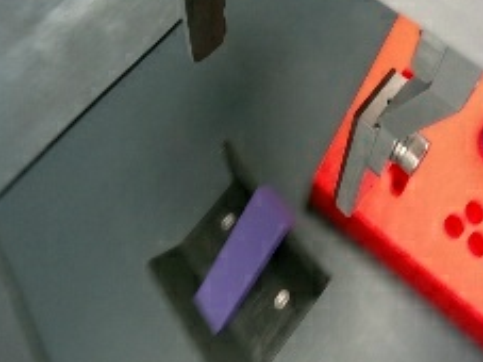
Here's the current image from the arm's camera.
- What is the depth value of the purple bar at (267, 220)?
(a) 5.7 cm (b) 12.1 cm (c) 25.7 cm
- (c) 25.7 cm
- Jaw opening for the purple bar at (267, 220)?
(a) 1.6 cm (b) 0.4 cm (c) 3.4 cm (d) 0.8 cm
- (c) 3.4 cm
